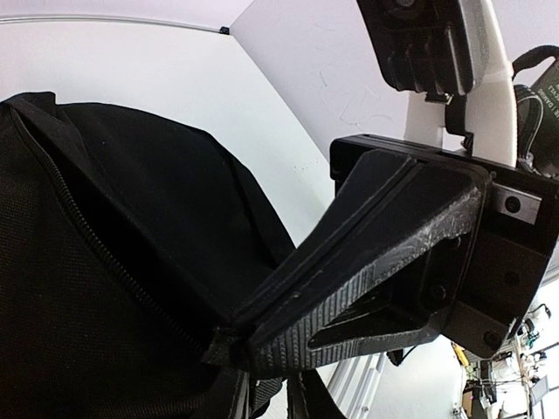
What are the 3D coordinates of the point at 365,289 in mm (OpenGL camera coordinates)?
(24, -22, -72)

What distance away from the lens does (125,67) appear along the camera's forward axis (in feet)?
1.298

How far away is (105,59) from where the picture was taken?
0.372 meters

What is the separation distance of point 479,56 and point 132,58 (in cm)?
49.7

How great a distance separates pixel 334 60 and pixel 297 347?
28.53 inches

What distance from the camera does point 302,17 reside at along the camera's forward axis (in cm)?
65.5

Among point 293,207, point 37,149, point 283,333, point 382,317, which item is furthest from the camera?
point 293,207

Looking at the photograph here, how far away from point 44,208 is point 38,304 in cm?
4.7

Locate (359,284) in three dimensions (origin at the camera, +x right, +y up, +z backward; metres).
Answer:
(0.022, -0.020, -0.070)

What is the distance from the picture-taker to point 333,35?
0.639 m

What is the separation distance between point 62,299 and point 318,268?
117 millimetres

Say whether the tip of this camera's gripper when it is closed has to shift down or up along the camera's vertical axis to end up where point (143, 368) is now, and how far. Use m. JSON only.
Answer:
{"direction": "down", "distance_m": 0.029}

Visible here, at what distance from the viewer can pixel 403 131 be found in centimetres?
64.9

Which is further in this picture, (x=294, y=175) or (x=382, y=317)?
(x=294, y=175)

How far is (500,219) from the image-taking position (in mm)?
86

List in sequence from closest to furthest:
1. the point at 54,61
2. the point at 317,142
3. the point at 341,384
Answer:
1. the point at 54,61
2. the point at 341,384
3. the point at 317,142

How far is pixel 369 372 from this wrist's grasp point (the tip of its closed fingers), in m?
0.449

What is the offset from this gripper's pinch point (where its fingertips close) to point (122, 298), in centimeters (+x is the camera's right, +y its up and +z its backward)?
(-7.6, 0.4, -3.9)

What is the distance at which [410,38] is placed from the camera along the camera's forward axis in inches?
2.96

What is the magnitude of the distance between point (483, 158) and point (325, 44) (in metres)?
0.673

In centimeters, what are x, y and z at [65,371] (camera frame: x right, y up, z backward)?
(-9.1, -7.4, -9.5)

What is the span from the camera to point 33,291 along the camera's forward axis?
9.9 centimetres

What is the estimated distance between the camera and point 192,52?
0.549 m

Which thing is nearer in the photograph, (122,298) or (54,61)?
(122,298)

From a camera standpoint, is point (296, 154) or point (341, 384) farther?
point (296, 154)

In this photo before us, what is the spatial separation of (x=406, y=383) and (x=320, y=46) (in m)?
0.803

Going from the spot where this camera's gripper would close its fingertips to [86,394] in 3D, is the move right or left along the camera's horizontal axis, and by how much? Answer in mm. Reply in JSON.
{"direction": "left", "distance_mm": 84}
